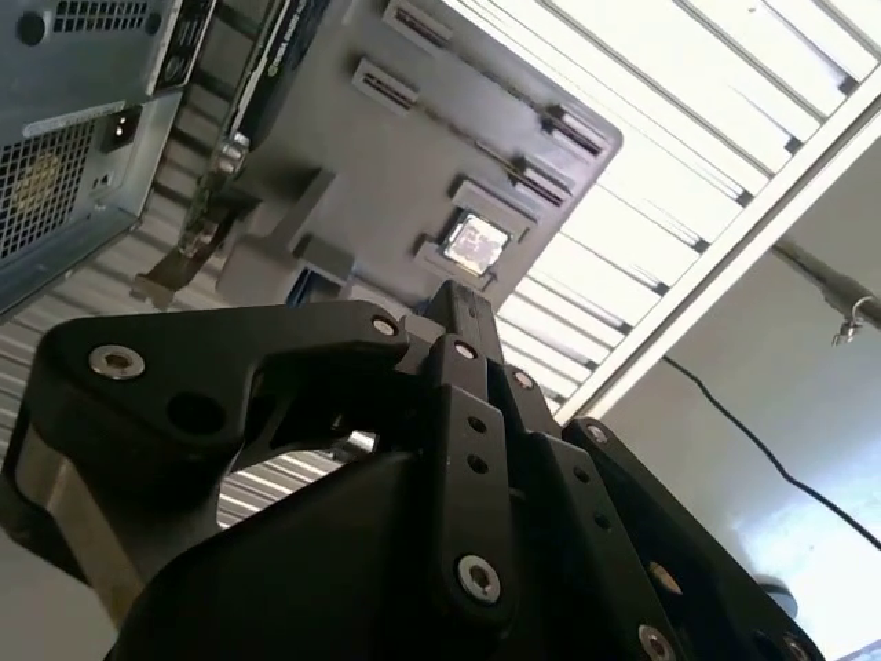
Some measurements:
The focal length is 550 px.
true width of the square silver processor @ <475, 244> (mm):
34
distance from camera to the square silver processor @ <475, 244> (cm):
35.2
